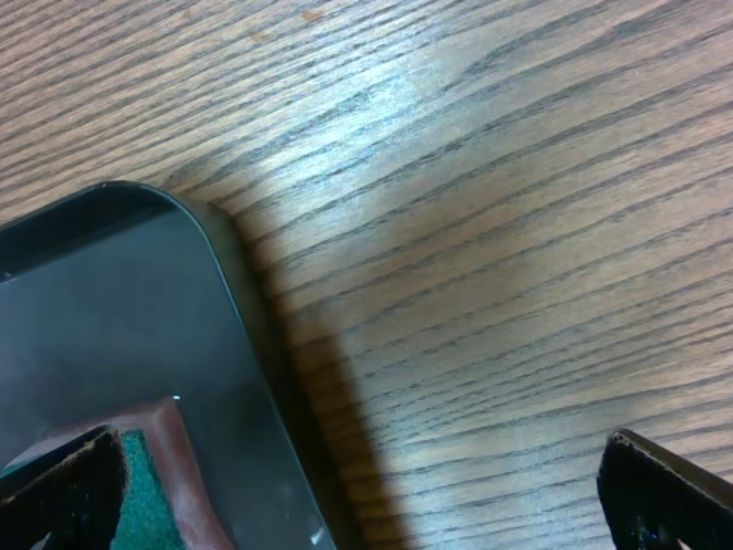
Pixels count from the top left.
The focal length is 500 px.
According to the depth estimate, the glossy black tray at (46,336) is 18.1 cm from the camera.
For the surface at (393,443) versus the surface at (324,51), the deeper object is the surface at (393,443).
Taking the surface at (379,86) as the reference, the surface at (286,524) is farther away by 3.1 cm.
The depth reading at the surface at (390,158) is 16.1 cm.
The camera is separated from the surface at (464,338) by 17.0 cm.
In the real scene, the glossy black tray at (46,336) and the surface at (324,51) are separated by 14.3 cm, point to point.
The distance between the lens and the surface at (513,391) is 17.2 cm.
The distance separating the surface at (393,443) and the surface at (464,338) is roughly 4.7 cm.
